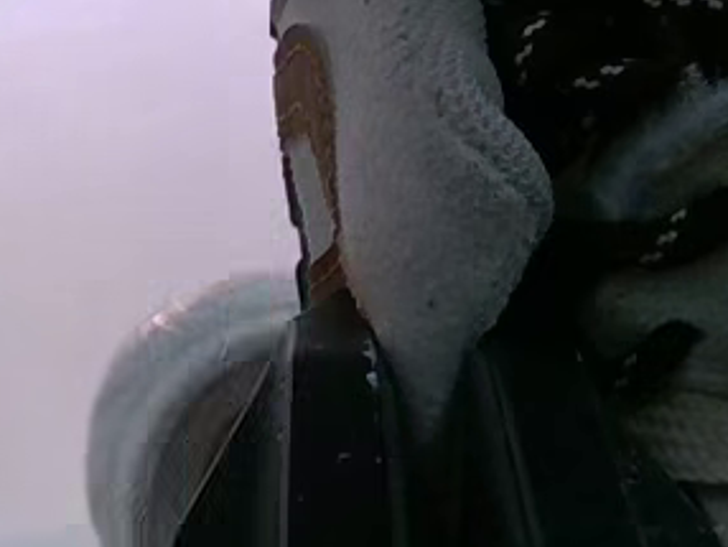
The range from the camera to the point at (378, 380) is 7.6 cm.
In this image, the depth of the point at (714, 319) is roughly 8.2 cm.
From the viewpoint of this photo, the point at (543, 171) is 7.4 cm away.
Looking through the camera, the point at (640, 321) is about 8.2 cm away.
